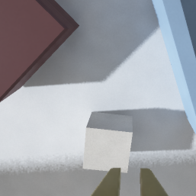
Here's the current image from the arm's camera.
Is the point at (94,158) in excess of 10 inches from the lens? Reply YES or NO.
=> NO.
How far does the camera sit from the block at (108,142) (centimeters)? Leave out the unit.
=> 16
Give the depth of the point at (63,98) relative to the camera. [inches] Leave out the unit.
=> 7
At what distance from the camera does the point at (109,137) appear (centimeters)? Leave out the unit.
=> 16
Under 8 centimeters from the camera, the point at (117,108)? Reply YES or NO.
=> NO.
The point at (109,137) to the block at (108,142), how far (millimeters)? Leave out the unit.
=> 3
